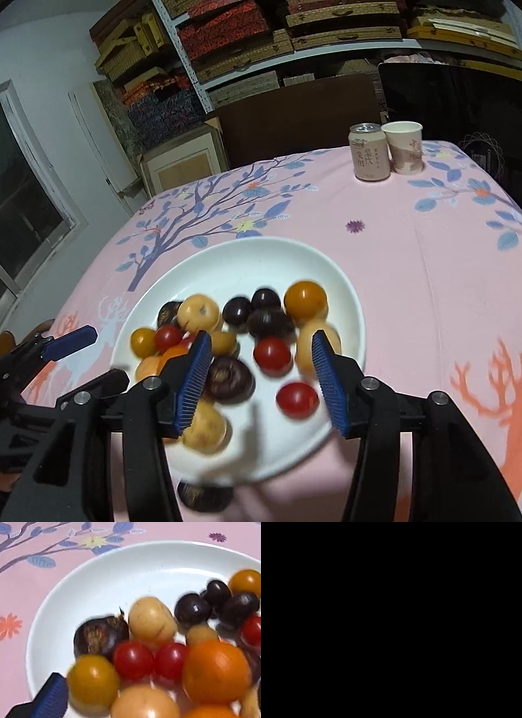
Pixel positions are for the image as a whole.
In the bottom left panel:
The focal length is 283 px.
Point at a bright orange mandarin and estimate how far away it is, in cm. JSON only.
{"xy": [216, 672], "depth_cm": 16.2}
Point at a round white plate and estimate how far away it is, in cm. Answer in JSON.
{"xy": [93, 595], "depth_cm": 26.1}
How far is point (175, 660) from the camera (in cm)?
19.9
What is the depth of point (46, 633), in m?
0.21
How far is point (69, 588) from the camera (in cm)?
24.5
